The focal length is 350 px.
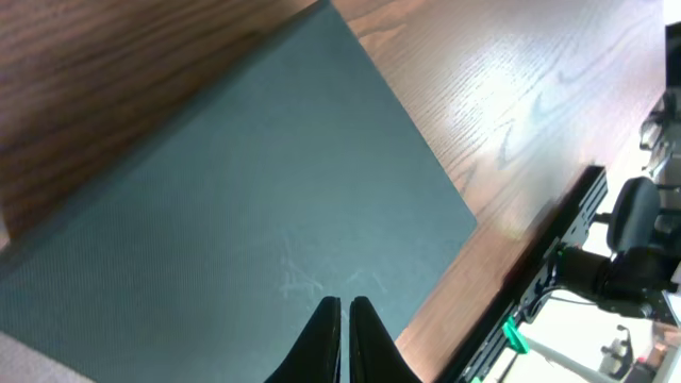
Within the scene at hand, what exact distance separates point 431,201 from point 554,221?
41.9 centimetres

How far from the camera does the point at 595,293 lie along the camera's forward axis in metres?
0.447

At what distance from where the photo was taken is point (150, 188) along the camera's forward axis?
143 millimetres

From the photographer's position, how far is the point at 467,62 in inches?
14.77

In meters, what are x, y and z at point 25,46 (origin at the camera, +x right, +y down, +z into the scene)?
(-0.165, -0.076, 0.178)

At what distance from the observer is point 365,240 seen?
0.212m

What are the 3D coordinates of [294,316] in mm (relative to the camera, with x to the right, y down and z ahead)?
(-27, 69, 192)

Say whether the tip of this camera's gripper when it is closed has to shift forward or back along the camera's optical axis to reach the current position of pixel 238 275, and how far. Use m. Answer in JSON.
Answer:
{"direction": "forward", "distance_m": 0.075}

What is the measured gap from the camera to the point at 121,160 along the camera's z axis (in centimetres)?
14.5

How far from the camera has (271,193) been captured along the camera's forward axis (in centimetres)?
17.3

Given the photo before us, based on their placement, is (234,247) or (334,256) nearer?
(234,247)

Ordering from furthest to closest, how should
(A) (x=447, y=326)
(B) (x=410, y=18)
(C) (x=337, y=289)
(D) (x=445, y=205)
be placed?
1. (A) (x=447, y=326)
2. (B) (x=410, y=18)
3. (D) (x=445, y=205)
4. (C) (x=337, y=289)

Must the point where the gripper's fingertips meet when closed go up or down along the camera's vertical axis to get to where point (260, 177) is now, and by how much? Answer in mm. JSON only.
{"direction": "up", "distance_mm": 41}

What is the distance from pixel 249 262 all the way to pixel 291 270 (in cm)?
2.4

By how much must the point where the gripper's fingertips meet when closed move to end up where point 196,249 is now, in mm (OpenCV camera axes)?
(-66, -8, 62)

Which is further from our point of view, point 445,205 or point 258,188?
point 445,205

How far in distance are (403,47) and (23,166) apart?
293mm

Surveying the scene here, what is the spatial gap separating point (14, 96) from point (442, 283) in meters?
0.406

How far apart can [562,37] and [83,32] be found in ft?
1.810

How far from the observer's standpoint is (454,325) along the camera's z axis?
0.445m

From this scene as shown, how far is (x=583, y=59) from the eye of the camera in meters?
0.525

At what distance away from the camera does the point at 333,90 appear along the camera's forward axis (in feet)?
0.602

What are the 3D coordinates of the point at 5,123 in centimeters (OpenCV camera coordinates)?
(-17.6, -3.6, 17.9)

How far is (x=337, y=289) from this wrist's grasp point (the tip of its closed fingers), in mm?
113

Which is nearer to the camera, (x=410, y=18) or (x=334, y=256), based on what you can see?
(x=334, y=256)

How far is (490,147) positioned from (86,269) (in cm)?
41.3

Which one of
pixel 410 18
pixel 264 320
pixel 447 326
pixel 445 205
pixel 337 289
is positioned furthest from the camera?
pixel 447 326
